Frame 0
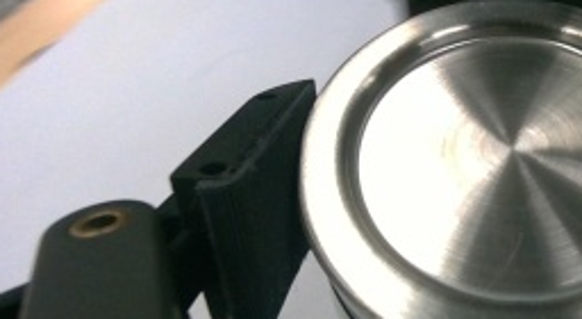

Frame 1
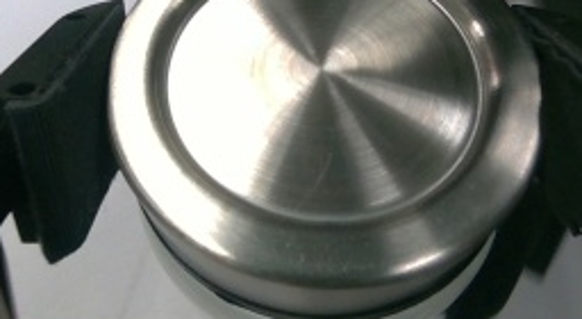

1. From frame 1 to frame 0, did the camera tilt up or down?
Up
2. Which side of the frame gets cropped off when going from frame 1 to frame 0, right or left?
Right
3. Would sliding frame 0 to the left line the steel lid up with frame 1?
Yes
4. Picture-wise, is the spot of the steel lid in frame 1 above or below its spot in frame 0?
Above
